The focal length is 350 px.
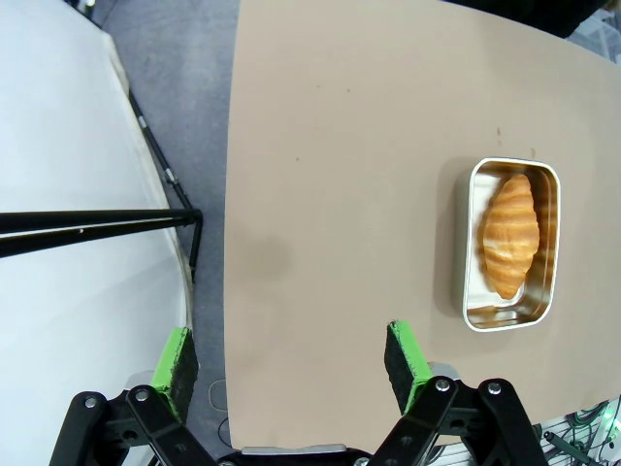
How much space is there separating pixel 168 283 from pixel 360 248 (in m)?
0.894

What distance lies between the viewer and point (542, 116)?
1.204 feet

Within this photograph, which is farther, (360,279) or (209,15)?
(209,15)

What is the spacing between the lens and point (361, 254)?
15.18 inches

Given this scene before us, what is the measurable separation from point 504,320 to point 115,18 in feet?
5.547

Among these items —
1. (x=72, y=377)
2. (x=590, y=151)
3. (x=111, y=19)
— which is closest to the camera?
(x=590, y=151)

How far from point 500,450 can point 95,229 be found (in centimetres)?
64.1

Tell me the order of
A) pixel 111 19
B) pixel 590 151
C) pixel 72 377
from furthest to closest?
pixel 111 19, pixel 72 377, pixel 590 151

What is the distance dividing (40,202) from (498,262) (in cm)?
84.4

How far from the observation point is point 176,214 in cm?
92.1

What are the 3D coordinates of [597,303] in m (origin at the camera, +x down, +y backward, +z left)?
(0.094, -0.391, -0.442)

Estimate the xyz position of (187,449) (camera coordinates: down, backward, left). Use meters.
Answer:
(0.051, -0.072, 0.028)

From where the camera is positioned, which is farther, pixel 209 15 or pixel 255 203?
pixel 209 15

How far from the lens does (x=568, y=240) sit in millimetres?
382

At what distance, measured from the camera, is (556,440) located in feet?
1.645

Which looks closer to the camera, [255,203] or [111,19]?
[255,203]

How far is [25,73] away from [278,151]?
2.647 feet

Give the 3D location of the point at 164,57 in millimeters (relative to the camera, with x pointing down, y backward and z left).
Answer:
(-719, -1187, 545)

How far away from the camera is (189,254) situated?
4.085ft

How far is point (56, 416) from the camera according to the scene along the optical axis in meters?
0.526

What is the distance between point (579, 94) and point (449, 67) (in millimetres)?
221

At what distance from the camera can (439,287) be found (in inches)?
15.33

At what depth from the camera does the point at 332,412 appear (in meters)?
0.402
